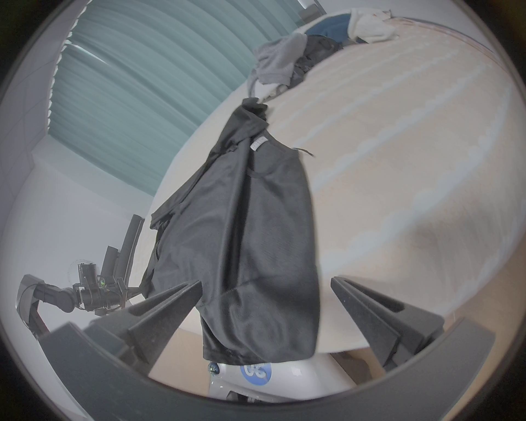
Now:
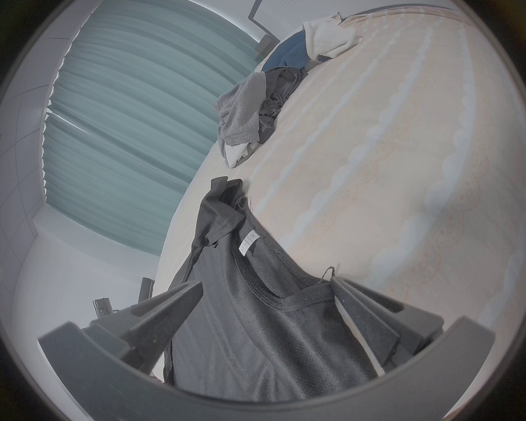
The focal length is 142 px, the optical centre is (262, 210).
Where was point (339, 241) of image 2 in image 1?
[337, 135]
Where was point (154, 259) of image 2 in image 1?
[148, 197]
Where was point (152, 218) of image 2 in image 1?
[154, 156]
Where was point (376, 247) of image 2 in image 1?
[361, 137]
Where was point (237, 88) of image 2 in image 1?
[280, 40]
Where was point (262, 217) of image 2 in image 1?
[281, 129]
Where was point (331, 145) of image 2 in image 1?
[345, 92]
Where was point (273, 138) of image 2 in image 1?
[301, 85]
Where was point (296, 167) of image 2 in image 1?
[316, 102]
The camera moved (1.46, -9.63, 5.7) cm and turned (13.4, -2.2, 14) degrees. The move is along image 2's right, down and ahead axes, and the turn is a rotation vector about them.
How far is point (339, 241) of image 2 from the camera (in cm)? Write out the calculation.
Match in image 1: (337, 135)
Lens distortion: too large to triangulate
Depth by eye ~ 10.0 cm
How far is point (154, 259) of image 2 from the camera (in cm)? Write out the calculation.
Match in image 1: (148, 197)
Lens distortion: too large to triangulate
Depth by eye ~ 213.1 cm
